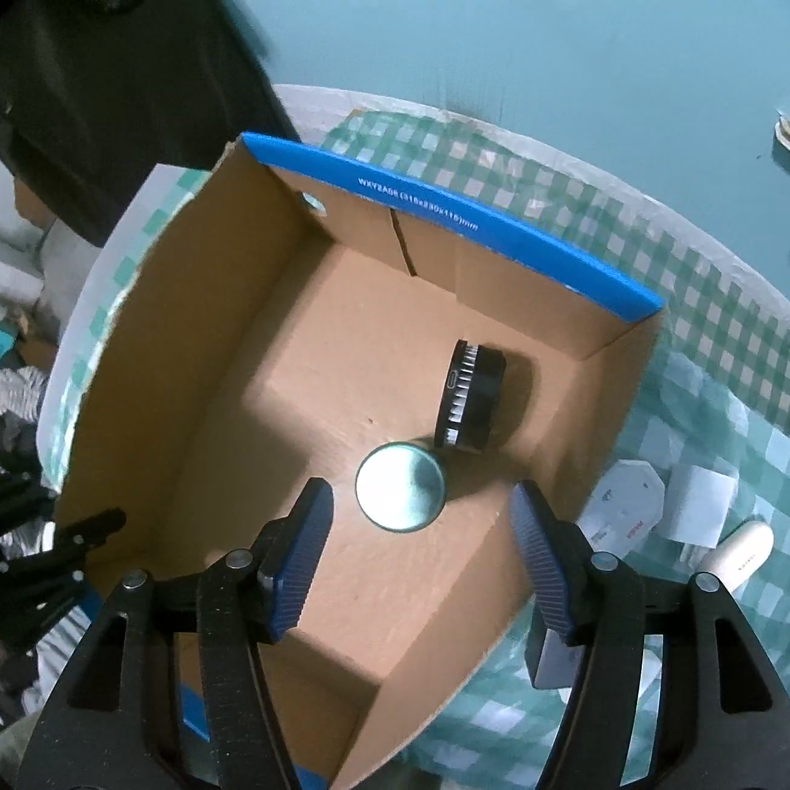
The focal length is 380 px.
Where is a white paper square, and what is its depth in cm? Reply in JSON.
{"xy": [700, 505], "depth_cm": 18.5}
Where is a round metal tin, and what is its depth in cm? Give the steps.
Position in the image: (399, 487)
Edge pixels: (354, 487), (445, 487)
Span in pixels = 445 - 354 = 91 px
Physical span ≈ 4.3 cm
Distance = focal length × physical span / span in pixels = 380 × 4.3 / 91 = 18.0 cm
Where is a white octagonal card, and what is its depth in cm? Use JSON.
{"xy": [625, 505], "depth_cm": 19.7}
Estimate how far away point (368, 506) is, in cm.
17.0
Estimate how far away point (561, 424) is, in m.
0.198
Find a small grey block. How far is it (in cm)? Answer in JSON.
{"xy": [549, 663], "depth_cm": 17.3}
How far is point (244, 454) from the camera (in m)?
0.245
